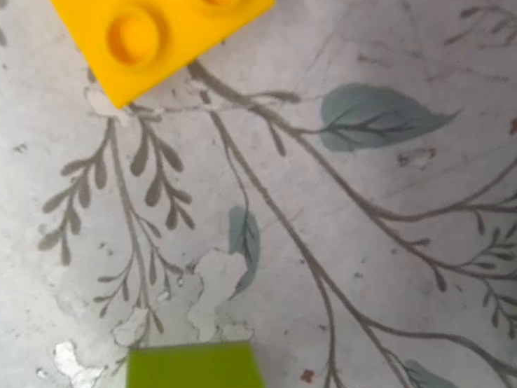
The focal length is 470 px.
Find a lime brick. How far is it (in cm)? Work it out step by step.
Pixel: (191, 377)
Opposite edges: (127, 376), (261, 376)
Apparent size = 261 - 127 = 134 px
Physical size ≈ 3.1 cm
Depth = focal length * physical size / apparent size = 470 * 3.1 / 134 = 10.9 cm
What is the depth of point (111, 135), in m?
0.102
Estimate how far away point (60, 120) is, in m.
0.100
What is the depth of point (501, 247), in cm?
12.1
